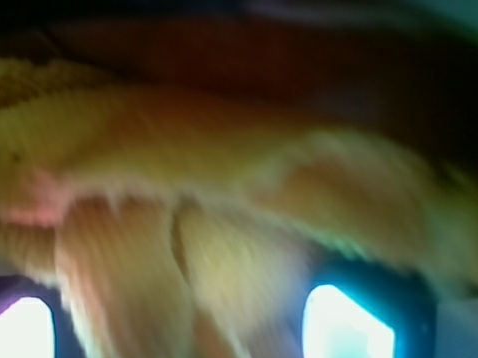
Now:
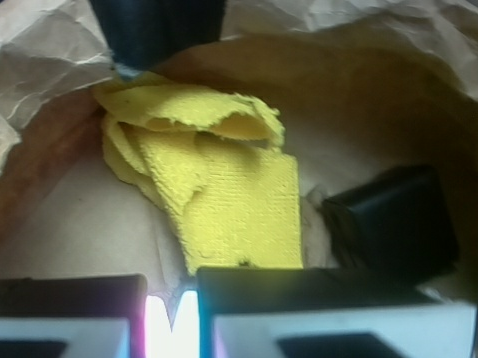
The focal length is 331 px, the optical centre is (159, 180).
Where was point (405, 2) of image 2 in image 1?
out of view
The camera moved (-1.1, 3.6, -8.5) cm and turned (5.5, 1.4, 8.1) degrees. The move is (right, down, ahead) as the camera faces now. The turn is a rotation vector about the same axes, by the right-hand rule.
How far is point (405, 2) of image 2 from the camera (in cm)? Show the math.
In image 1: out of view, so can't triangulate
Depth by eye ≈ 8.2 cm
